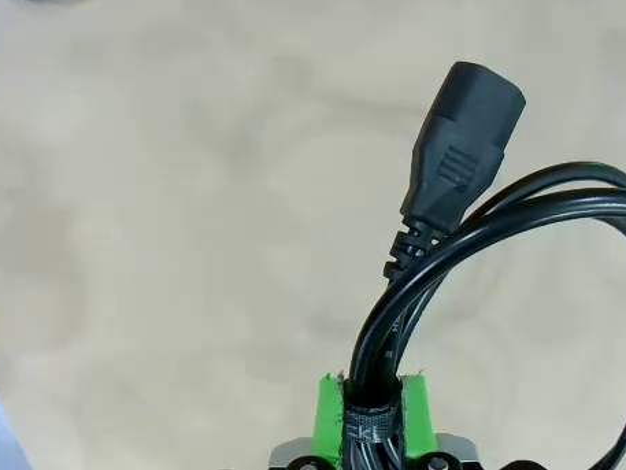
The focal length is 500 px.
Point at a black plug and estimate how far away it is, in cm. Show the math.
Location: (460, 144)
Opposite edges: (414, 260), (491, 71)
Size in the image = √((491 − 414)² + (260 − 71)²) = 204 px
Actual size ≈ 5.3 cm
Distance from the camera = focal length × actual size ÷ size in the image = 500 × 5.3 ÷ 204 = 13.0 cm
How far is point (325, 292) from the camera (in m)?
0.318
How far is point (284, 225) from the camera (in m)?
0.302
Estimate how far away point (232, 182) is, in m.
0.292
